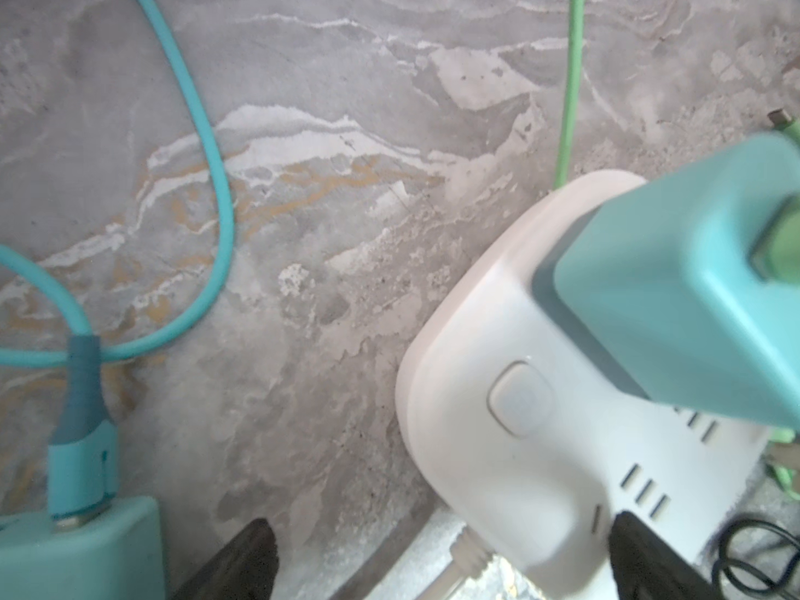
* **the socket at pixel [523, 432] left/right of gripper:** Right
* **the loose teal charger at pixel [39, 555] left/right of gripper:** Left
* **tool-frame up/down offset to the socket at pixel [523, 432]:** 2.4 cm up
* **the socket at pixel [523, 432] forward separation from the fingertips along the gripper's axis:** 0.9 cm
